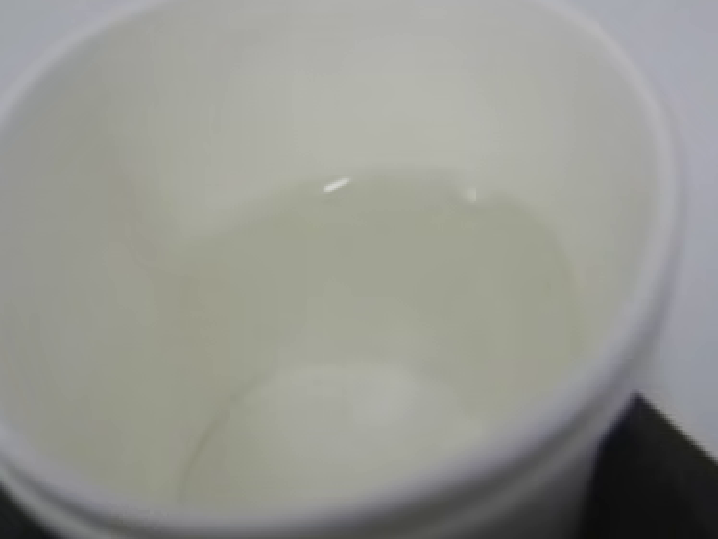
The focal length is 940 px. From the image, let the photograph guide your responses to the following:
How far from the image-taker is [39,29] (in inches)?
11.47

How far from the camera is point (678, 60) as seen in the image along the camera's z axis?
0.798 feet

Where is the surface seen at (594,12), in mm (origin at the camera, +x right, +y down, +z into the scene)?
(66, -73, 264)

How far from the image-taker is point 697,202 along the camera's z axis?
20.5 centimetres

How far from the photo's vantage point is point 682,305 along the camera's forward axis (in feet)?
0.607

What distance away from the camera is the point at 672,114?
0.744ft

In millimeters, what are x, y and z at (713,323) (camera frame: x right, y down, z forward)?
(68, 10, 181)

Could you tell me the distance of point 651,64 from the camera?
243 millimetres

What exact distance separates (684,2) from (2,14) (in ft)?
0.684

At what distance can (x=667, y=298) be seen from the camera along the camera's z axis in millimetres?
185

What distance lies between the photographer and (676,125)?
0.224 metres

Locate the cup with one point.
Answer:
[317,288]
